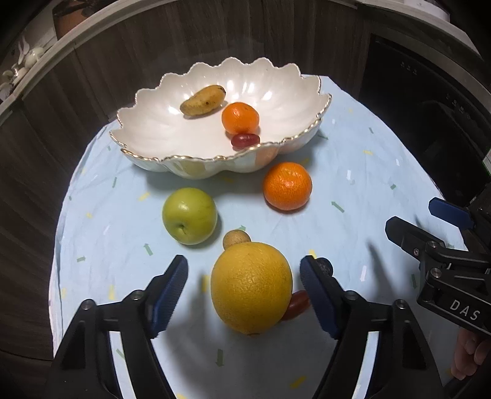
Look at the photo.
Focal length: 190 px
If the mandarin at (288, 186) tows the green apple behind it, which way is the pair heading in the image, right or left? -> Right.
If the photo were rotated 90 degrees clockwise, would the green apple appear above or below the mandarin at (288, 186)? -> Above.
